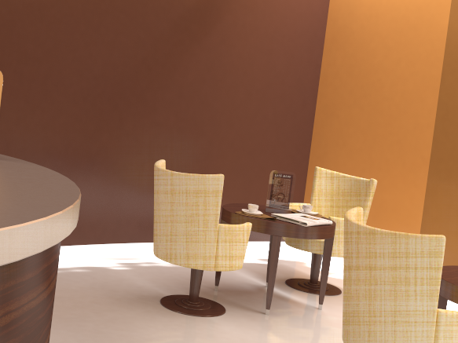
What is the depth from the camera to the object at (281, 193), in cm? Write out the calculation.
Opposite edges: (278, 171), (272, 212)
Physical size across the line of sight ≈ 32.8 cm
Apparent size = sqrt((278 - 272)^2 + (212 - 171)^2) = 41 px
Focal length ≈ 700 px
Depth = focal length * physical size / apparent size = 700 * 32.8 / 41 = 560.0 cm
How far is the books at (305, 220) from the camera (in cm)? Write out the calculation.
Opposite edges: (273, 213), (329, 224)
Physical size across the line of sight ≈ 43.1 cm
Apparent size = sqrt((329 - 273)^2 + (224 - 213)^2) = 57 px
Depth = focal length * physical size / apparent size = 700 * 43.1 / 57 = 529.3 cm
